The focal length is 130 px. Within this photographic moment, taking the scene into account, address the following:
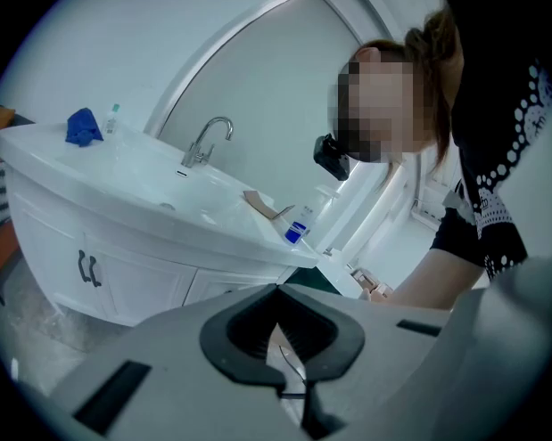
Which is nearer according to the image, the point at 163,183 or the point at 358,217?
the point at 163,183

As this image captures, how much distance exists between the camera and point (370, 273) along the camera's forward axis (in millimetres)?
2497

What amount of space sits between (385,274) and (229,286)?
4.102 meters

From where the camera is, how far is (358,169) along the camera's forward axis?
1328 millimetres

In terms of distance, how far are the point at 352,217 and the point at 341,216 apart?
61.3 cm

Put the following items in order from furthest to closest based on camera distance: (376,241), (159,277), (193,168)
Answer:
(376,241)
(193,168)
(159,277)

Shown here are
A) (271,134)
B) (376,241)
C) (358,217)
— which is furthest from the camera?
(376,241)

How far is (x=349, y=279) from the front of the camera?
132.0 centimetres

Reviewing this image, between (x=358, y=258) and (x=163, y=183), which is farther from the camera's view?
(x=358, y=258)

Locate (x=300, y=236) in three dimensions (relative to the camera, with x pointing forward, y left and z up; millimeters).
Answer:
(477, -90, -58)

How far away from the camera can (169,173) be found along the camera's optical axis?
1.425 ft

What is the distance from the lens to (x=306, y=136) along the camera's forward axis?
91.0cm

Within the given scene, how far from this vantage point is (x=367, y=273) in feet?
8.060

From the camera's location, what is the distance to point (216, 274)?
35.5 centimetres

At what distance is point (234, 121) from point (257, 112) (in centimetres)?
14.9

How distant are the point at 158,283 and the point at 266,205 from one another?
601mm

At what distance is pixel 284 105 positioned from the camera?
72.1 cm

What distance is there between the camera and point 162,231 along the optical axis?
19.2cm

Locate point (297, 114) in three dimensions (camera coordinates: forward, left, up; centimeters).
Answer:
(78.9, -15.0, 74.0)

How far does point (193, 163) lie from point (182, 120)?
0.322 m

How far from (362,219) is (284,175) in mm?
1722

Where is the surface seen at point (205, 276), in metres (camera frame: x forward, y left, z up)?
(0.342, 0.200, -0.161)

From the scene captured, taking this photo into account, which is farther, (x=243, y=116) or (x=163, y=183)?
(x=243, y=116)
